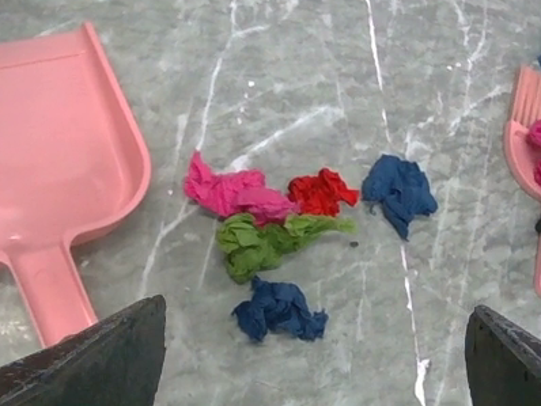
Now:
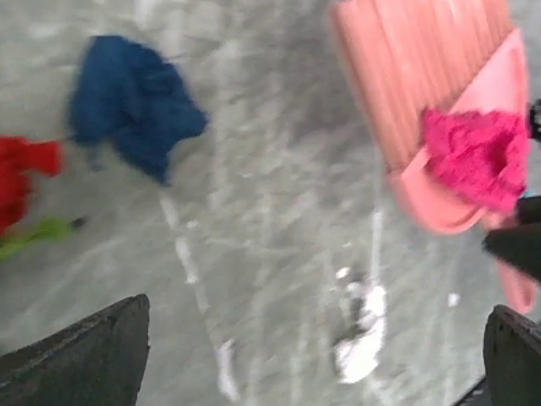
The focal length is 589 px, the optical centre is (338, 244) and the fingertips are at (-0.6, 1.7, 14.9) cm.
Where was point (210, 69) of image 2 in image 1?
[440, 189]
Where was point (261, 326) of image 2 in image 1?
[449, 361]
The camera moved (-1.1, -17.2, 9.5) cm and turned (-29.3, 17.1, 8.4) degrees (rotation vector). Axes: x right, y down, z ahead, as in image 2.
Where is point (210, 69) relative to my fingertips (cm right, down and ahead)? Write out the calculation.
Same point in image 1: (440, 189)
Lens distortion: small
Corrected for the turn = (440, 189) rotated by (29.3, -17.1, -8.4) degrees = (225, -167)
Disparity in y = -167 - 69 = -236 px
Pixels from centre = -167 - 244 = -411 px
Depth = (focal length * move down - pixels from centre * move ahead) / disparity = (589 * (-17.2) - (-411) * 9.5) / (-236) = (-10130.8 - (-3904.5)) / (-236) = -6226.3 / (-236) = 26.4 cm
Right of the camera = (x - centre x) * depth / focal length = (210 - 338) * 26.4 / 589 = -5.7 cm
Down from the camera = (y - centre y) * depth / focal length = (69 - 244) * 26.4 / 589 = -7.8 cm
Offset = (right, down, depth) - fingertips = (-5.7, -7.8, 26.4) - (-0.6, 1.7, 14.9) = (-5.1, -9.5, 11.5) cm
Would the fingertips close on that exact spot? no
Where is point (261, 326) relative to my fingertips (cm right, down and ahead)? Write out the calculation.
Same point in image 1: (449, 361)
Lens distortion: small
Corrected for the turn = (449, 361) rotated by (29.3, -17.1, -8.4) degrees = (262, 46)
Disparity in y = 46 - 326 = -280 px
Pixels from centre = 46 - 244 = -198 px
Depth = (focal length * move down - pixels from centre * move ahead) / disparity = (589 * (-17.2) - (-198) * 9.5) / (-280) = (-10130.8 - (-1881)) / (-280) = -8249.8 / (-280) = 29.5 cm
Right of the camera = (x - centre x) * depth / focal length = (261 - 338) * 29.5 / 589 = -3.9 cm
Down from the camera = (y - centre y) * depth / focal length = (326 - 244) * 29.5 / 589 = 4.1 cm
Offset = (right, down, depth) - fingertips = (-3.9, 4.1, 29.5) - (-0.6, 1.7, 14.9) = (-3.3, 2.4, 14.6) cm
Would the fingertips close on that exact spot? no
